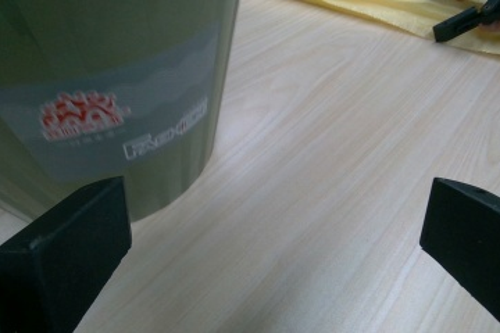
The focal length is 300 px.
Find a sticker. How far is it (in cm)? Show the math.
Pixel: (93, 122)
Opposite edges: (21, 140), (213, 84)
Apparent size = sqrt((213 - 21)^2 + (140 - 84)^2) = 200 px
Physical size ≈ 8.0 cm
Depth = focal length * physical size / apparent size = 300 * 8.0 / 200 = 12.0 cm
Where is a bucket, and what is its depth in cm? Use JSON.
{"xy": [89, 77], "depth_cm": 9.5}
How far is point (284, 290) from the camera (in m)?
0.182
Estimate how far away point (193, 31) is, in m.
0.107
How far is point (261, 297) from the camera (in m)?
0.178
